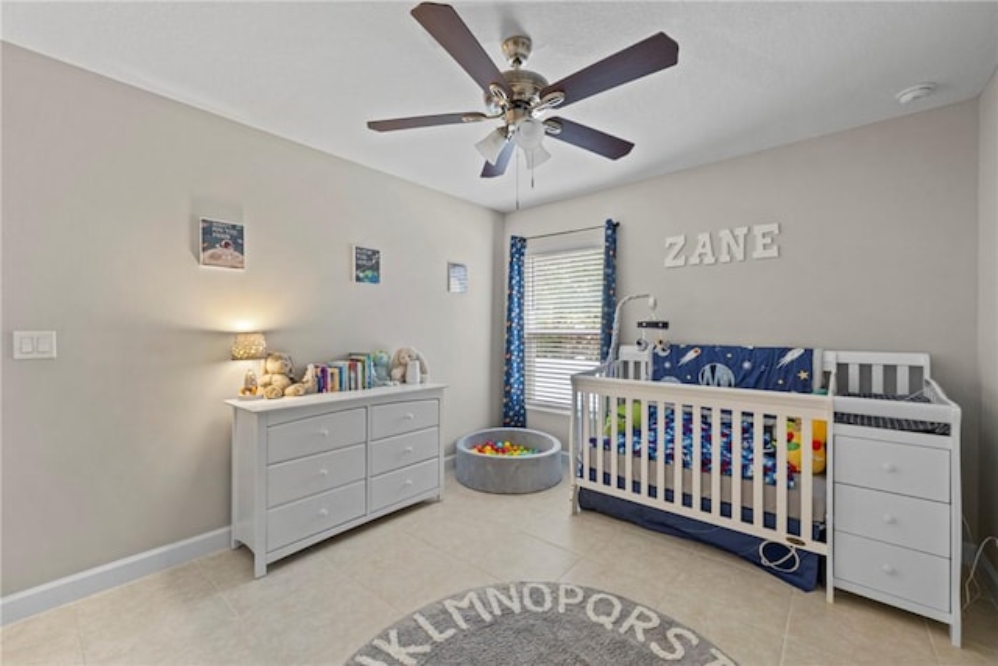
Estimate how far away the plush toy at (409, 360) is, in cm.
308.8
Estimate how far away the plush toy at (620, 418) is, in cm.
269.6
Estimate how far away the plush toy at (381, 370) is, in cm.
297.5
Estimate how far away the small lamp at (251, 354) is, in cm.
233.0
